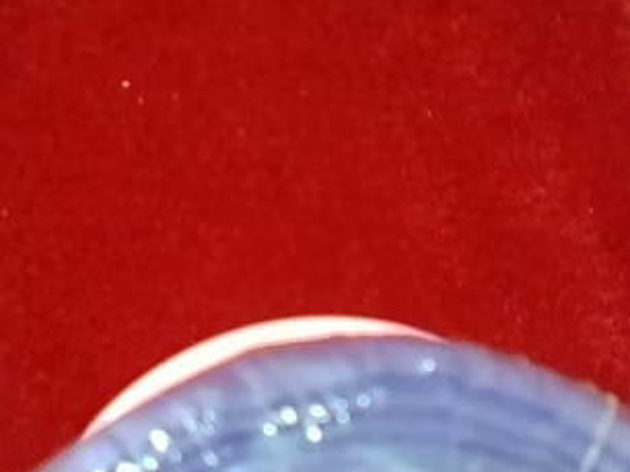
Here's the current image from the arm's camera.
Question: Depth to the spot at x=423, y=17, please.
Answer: ~23.1cm

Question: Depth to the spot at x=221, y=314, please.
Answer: ~22.3cm

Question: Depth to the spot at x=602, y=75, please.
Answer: ~23.1cm

